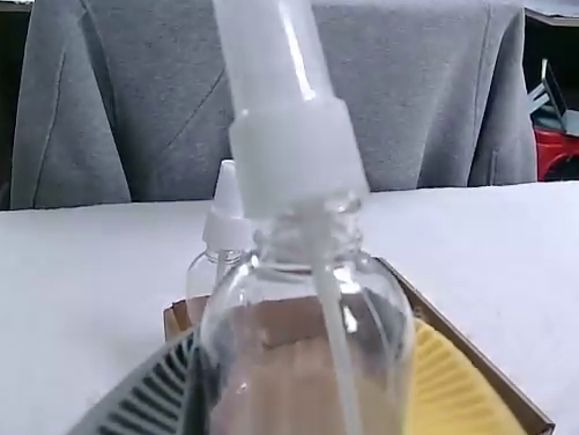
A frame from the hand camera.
**Question:** Has the grey chair at pixel (171, 69) got more than 0.23 m of space between it and the camera?
a) Yes
b) No
**Answer:** a

**Question:** Is point (564, 21) farther from the camera than point (164, 220), or is it the other way around?
a) point (164, 220)
b) point (564, 21)
**Answer:** b

**Question:** Point (150, 115) is how far from the grey chair at pixel (171, 69)?
a) 0.049 m
b) 0.020 m
c) 0.031 m
**Answer:** a

**Question:** quick q: point (502, 207) under 0.9 m from the cam?
a) Yes
b) No
**Answer:** a

